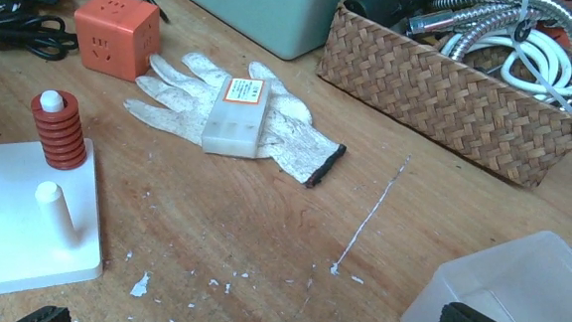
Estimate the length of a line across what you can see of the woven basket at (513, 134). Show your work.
Real span ≈ 24.9 cm
Opposite edges: (326, 42), (561, 158)
Apparent span = √((561 − 326)² + (158 − 42)²) = 262 px
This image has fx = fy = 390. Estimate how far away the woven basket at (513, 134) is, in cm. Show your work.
Distance from the camera = focal length × real span ÷ apparent span = 390 × 24.9 ÷ 262 = 37.1 cm
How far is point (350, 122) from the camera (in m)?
0.41
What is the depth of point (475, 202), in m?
0.37
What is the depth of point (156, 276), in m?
0.27
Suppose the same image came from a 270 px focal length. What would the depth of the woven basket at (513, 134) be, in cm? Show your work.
Distance from the camera = focal length × real span ÷ apparent span = 270 × 24.9 ÷ 262 = 25.7 cm
